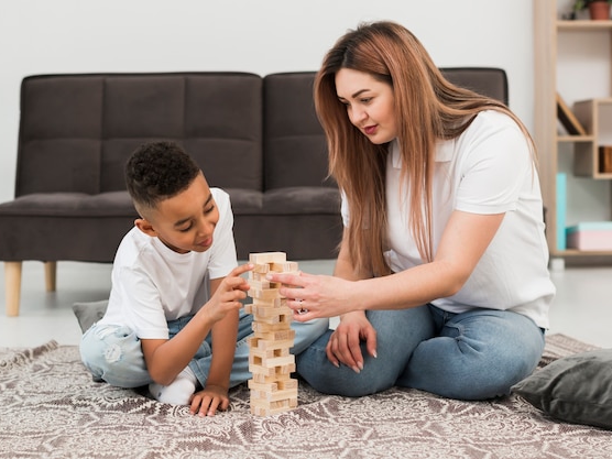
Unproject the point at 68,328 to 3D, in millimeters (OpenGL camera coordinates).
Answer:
(-788, -329, -2815)

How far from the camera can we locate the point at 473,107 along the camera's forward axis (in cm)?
172

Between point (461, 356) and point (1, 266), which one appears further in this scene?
point (1, 266)

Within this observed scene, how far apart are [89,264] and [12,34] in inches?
50.9

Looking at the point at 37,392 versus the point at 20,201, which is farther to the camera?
the point at 20,201

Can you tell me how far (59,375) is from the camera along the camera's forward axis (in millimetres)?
2052

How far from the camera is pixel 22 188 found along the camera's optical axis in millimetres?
3713

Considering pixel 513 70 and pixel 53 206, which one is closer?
pixel 53 206

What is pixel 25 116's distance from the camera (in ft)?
12.4

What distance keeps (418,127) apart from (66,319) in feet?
5.98

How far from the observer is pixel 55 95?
3780mm

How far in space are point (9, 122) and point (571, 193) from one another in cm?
308

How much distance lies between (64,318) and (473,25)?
2.71 m

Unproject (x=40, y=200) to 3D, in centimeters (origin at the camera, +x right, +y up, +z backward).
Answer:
(-101, 11, -322)

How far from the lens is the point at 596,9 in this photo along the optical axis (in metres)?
4.42

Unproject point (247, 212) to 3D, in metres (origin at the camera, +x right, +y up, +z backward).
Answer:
(-0.22, 0.06, -3.11)

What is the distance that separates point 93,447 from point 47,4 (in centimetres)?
352

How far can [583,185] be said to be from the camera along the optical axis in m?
4.66

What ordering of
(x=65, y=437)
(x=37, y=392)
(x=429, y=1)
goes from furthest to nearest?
(x=429, y=1) → (x=37, y=392) → (x=65, y=437)

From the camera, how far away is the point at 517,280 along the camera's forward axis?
1.79 metres

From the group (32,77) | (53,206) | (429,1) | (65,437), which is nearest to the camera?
(65,437)

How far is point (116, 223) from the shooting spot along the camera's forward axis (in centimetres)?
311

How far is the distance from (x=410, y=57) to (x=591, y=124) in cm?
305
